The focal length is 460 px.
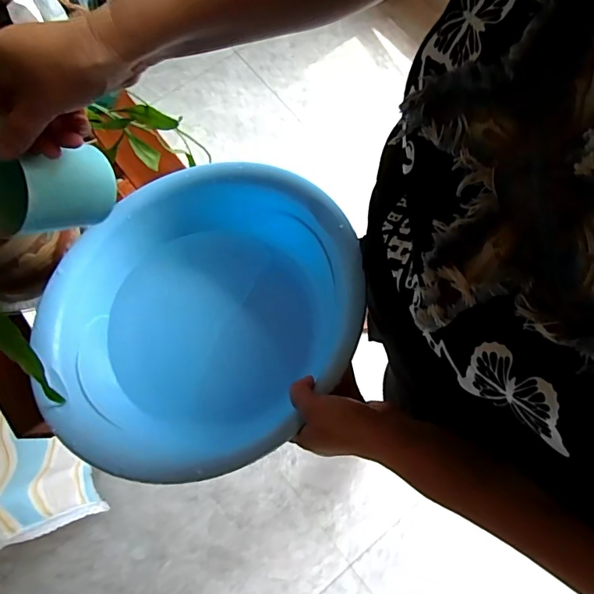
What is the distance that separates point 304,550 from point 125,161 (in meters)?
1.12

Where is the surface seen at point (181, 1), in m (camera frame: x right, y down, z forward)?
(-0.077, -0.197, 0.306)

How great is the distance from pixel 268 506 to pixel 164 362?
906 mm

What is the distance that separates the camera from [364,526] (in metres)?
1.29

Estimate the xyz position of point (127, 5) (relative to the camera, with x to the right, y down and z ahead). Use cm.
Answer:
(-10.8, -18.7, 29.3)

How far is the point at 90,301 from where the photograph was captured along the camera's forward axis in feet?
1.95

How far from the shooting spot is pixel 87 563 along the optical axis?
1240 mm

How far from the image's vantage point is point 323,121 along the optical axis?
1815 millimetres

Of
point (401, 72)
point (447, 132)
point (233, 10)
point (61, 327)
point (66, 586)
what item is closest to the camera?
point (447, 132)

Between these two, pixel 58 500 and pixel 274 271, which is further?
pixel 58 500

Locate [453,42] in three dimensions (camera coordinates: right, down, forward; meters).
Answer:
(0.082, -0.133, 0.240)

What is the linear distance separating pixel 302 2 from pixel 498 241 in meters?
0.25

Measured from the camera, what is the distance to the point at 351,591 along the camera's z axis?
126.1 centimetres

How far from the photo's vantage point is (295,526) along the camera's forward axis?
50.76 inches

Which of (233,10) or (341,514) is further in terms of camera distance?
(341,514)

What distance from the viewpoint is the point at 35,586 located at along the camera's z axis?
1.22 metres

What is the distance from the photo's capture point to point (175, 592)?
4.072 ft

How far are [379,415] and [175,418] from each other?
0.903ft

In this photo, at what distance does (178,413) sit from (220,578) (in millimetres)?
933

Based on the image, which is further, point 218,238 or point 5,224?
point 218,238

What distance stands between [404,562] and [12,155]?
1369mm

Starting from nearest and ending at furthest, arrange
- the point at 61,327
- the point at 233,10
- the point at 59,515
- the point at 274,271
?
1. the point at 233,10
2. the point at 61,327
3. the point at 274,271
4. the point at 59,515

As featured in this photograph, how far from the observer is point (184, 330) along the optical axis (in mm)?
613
